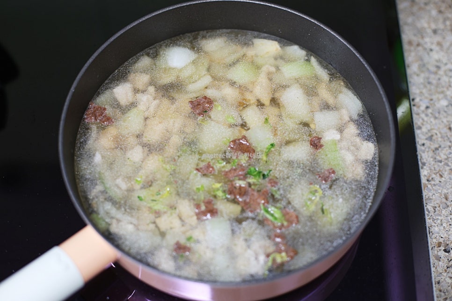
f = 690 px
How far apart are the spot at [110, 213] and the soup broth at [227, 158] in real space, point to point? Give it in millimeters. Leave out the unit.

93

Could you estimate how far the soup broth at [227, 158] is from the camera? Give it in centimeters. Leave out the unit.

50.4

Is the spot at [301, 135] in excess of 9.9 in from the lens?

Yes.

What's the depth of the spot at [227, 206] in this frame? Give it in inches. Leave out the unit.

19.1

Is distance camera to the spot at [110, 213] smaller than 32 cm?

No.

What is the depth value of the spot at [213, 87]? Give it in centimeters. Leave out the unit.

54.5

